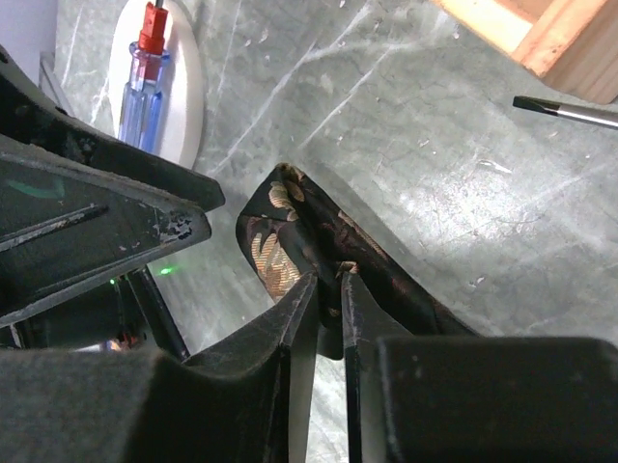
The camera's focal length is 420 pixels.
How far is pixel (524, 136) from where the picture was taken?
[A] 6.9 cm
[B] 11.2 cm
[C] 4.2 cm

B

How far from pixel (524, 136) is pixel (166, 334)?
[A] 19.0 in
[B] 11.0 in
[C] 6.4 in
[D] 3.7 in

B

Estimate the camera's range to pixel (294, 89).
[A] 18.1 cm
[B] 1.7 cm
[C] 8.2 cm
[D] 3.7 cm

A

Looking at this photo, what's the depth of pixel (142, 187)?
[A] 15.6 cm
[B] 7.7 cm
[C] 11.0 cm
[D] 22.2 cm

A

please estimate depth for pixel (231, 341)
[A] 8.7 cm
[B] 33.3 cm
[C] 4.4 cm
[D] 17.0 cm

A

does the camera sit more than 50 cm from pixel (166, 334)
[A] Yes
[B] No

B

